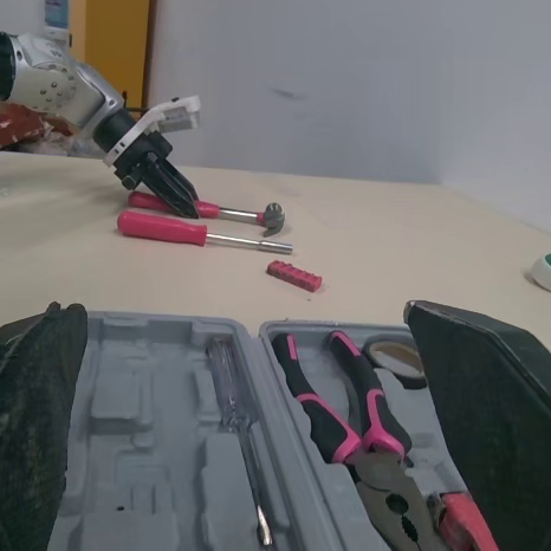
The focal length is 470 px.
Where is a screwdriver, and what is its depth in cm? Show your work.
Position in the image: (137, 225)
Endpoints: (117, 221), (292, 247)
Span in pixels = √((292 - 117)² + (247 - 221)²) = 177 px
Physical span ≈ 17.4 cm
Distance = focal length · physical span / span in pixels = 470 · 17.4 / 177 = 46.2 cm
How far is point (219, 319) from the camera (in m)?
0.30
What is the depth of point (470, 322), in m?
0.08
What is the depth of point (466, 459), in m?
0.08
